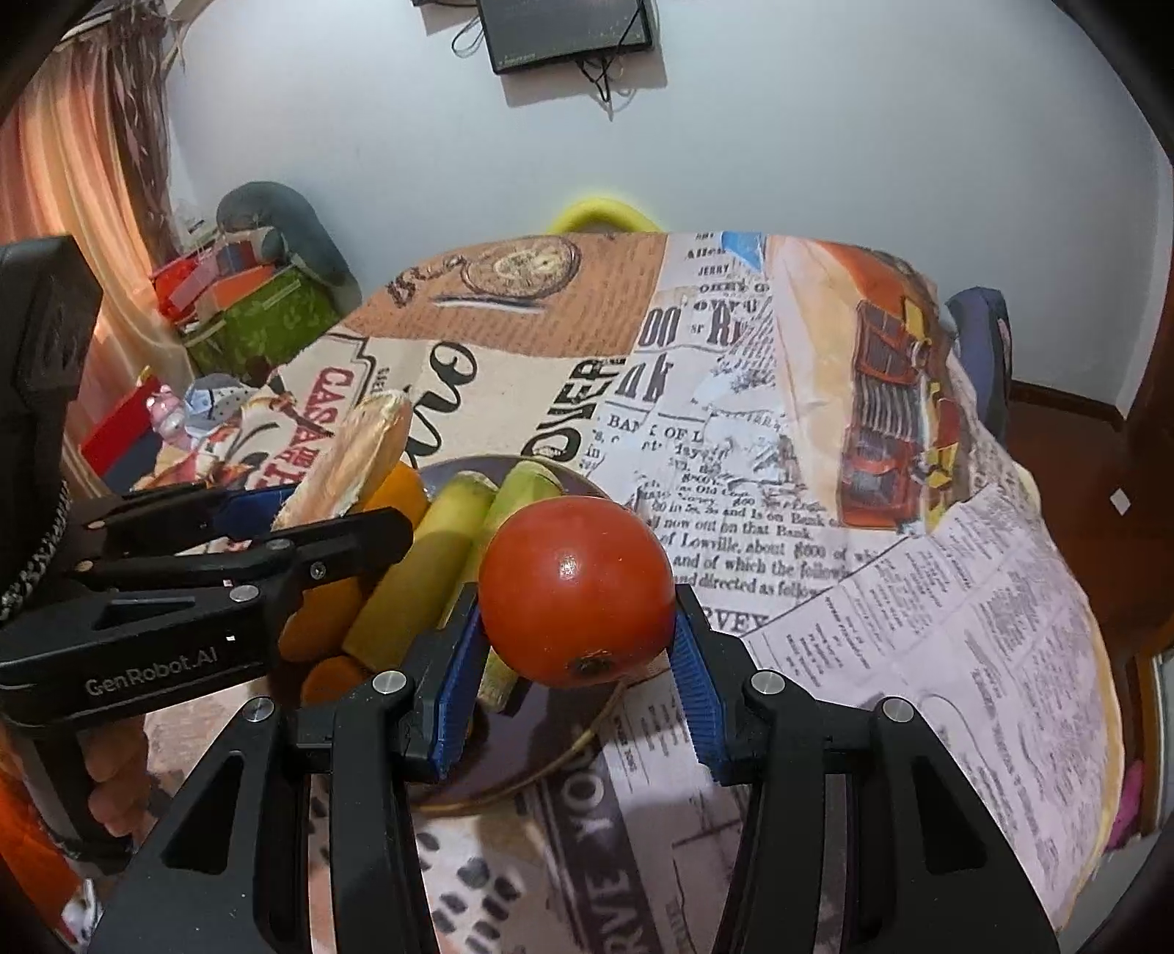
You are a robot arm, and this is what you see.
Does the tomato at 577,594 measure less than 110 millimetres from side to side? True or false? true
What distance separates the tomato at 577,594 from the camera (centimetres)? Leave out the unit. 9.7
